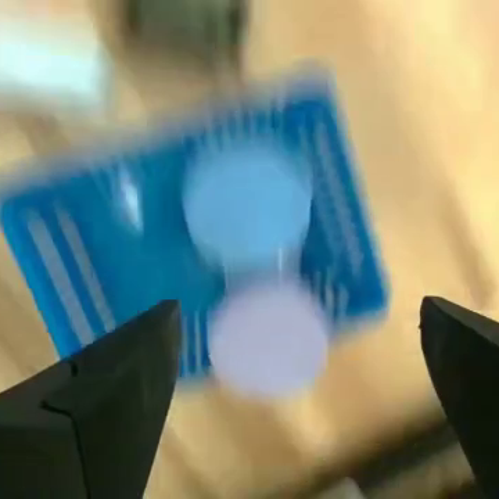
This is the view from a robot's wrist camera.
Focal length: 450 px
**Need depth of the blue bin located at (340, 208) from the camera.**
21.3 centimetres

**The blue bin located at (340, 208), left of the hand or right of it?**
right

